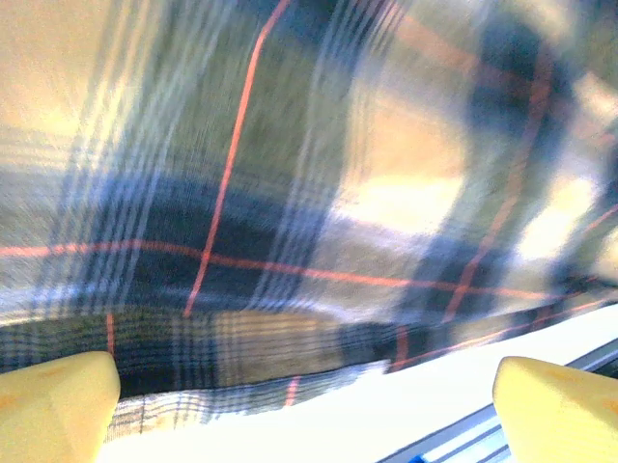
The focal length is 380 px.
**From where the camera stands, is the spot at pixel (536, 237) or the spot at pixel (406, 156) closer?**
spot at pixel (406, 156)

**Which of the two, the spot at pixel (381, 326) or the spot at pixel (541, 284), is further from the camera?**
spot at pixel (541, 284)

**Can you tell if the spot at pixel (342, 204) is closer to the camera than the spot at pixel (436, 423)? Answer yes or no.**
Yes

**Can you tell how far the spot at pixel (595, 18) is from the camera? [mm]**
195

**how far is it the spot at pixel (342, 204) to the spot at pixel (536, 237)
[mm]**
147

